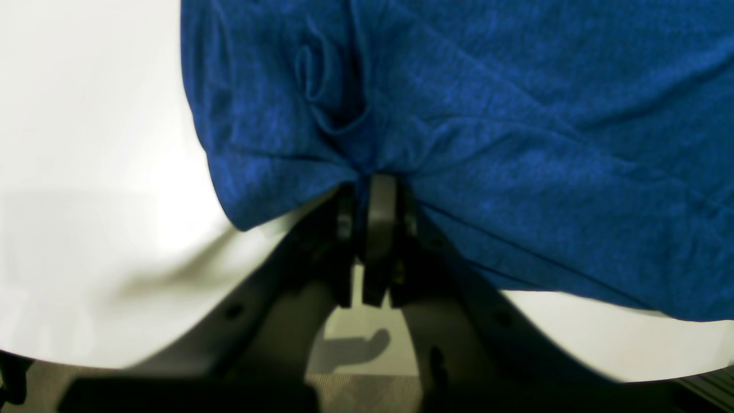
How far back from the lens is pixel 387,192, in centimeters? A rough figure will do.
10 centimeters
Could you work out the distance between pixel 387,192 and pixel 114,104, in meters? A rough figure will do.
0.10 meters
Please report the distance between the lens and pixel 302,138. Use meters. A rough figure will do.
0.11 meters
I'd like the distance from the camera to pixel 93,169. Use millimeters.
107 millimeters
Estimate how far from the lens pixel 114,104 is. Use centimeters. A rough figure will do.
10 centimeters
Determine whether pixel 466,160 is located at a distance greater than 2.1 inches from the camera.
yes
